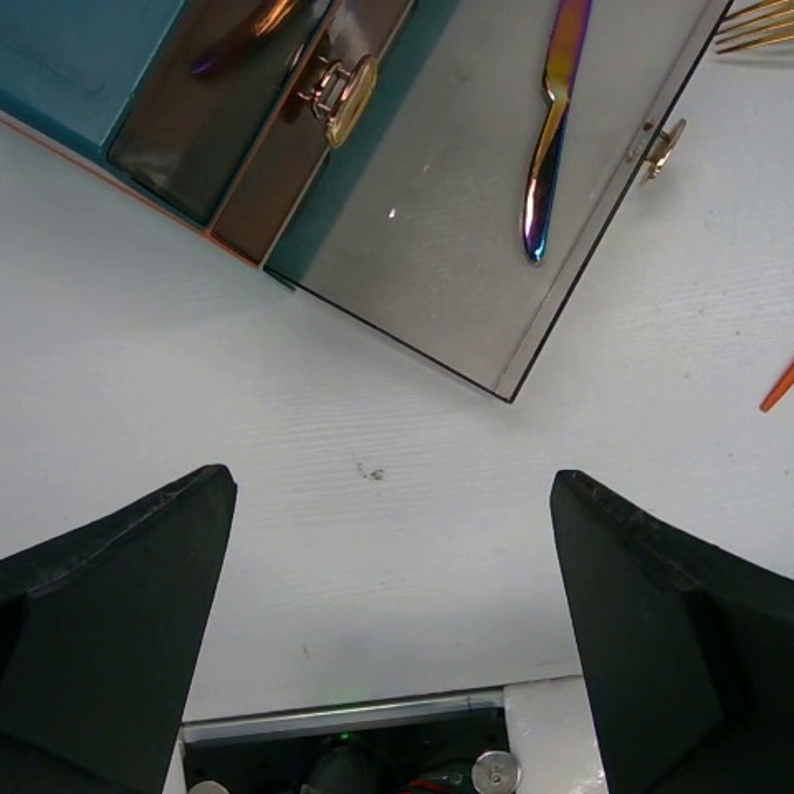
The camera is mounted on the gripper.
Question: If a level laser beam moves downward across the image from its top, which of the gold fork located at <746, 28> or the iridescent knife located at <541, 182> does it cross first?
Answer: the gold fork

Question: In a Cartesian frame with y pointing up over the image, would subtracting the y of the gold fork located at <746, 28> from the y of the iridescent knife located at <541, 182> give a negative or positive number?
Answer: negative

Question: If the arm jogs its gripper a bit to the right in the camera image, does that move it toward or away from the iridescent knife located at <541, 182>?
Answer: toward

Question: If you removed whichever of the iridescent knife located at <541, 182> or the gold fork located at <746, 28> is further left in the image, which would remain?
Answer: the gold fork

